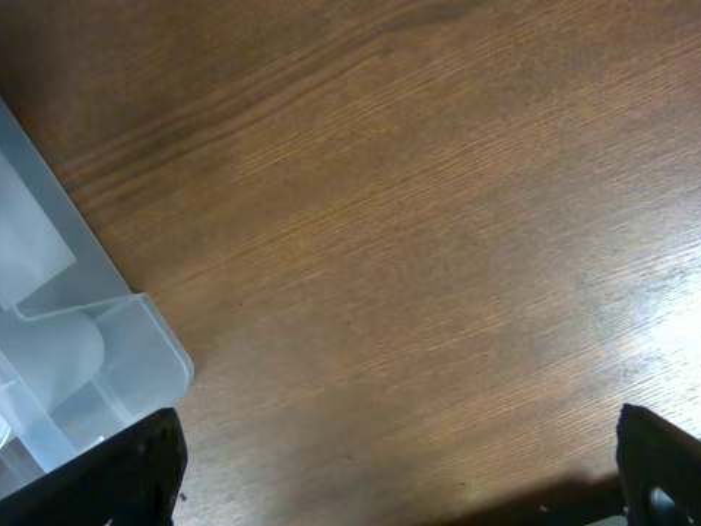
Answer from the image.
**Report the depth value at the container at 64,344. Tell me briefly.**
Depth: 28 centimetres.

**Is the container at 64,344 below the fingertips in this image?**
No.

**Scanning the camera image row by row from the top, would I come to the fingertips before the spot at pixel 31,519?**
Yes.

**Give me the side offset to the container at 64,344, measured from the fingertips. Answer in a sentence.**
My estimate is 19 centimetres left.

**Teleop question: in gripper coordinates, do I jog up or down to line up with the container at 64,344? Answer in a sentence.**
Shift down.

